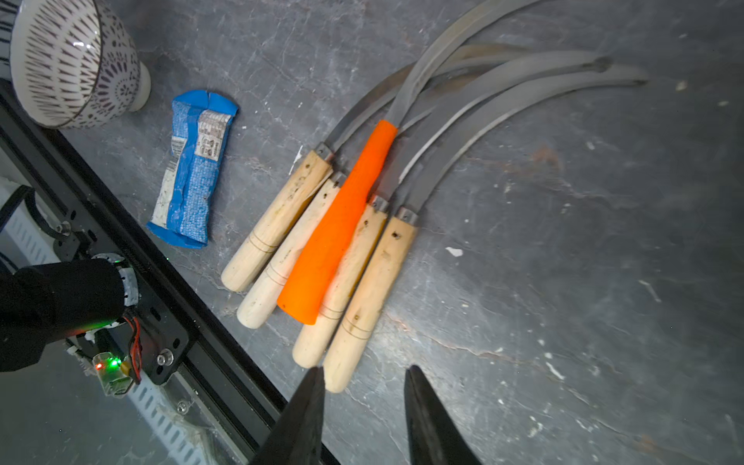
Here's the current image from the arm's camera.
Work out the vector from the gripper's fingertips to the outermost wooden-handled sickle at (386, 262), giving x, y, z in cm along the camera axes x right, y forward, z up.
[1.4, 8.7, 3.1]
